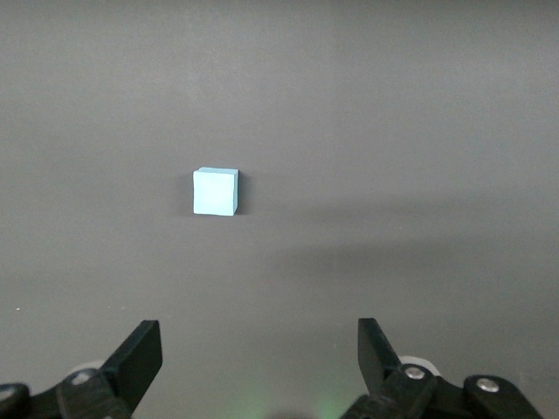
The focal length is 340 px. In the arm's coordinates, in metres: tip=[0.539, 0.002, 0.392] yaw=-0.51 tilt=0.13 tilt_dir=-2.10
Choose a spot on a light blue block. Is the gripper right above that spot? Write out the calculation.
Light blue block: at (214, 183)
Spot straight below the gripper: (276, 197)
Gap right in the picture ~ -0.085 m
Gap up in the picture ~ 0.034 m
Picture right, in the arm's axes = (cos(yaw), sin(yaw)) = (cos(-0.51), sin(-0.51)) = (0.873, -0.488)
Picture up, in the arm's axes = (-sin(yaw), cos(yaw)) = (0.488, 0.873)
Move = gap right * picture right + gap up * picture up = -0.085 * (0.873, -0.488) + 0.034 * (0.488, 0.873) = (-0.058, 0.071) m
New position = tip + move = (0.539, 0.002) + (-0.058, 0.071) = (0.481, 0.073) m
Length of the move = sqrt((-0.058)**2 + 0.071**2) = 0.092 m
Lined up (within 0.02 m)? 0.092 >= 0.02, so no
